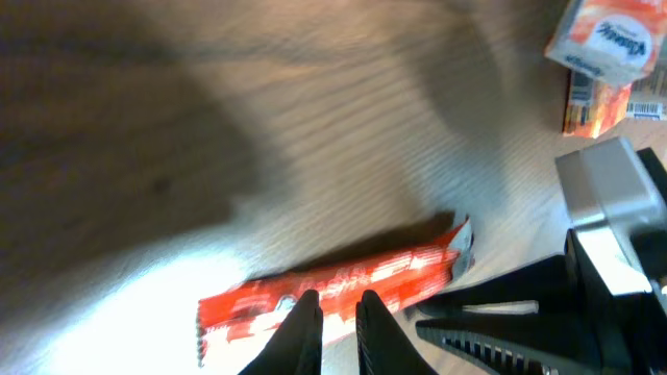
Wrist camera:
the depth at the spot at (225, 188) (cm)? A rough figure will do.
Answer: 10 cm.
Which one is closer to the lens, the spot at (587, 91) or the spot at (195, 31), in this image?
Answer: The spot at (195, 31).
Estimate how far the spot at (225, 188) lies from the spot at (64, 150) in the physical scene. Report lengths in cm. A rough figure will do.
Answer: 4 cm.
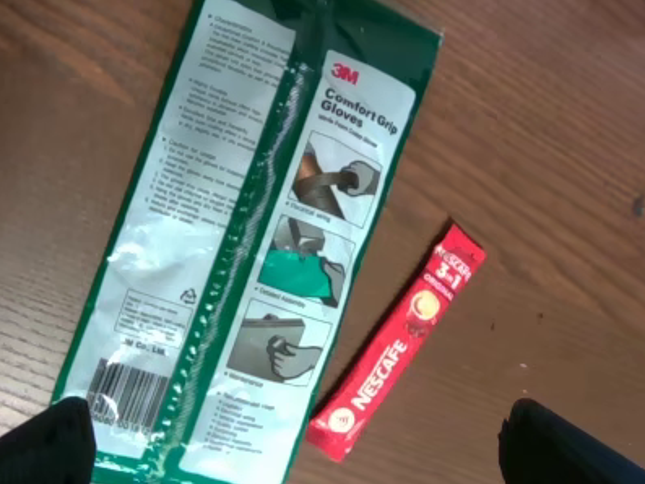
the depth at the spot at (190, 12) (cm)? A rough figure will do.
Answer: 27 cm.
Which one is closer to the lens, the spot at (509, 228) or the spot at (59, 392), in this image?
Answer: The spot at (59, 392).
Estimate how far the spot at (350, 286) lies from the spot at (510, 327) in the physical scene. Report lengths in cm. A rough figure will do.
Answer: 13 cm.
